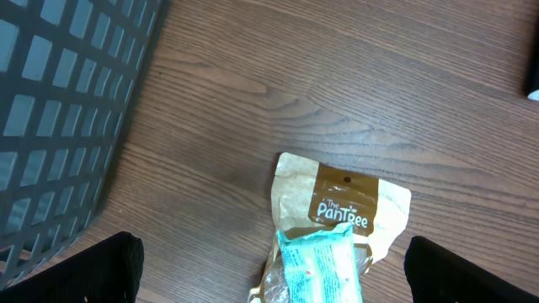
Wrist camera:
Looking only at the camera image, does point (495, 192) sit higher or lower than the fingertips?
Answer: higher
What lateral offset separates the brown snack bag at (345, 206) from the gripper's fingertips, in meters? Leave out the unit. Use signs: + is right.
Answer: +0.078
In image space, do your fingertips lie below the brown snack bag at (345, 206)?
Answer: yes
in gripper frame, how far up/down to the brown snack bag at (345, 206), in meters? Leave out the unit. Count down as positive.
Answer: +0.102
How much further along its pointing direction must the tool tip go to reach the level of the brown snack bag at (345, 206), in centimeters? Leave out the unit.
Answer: 15.8
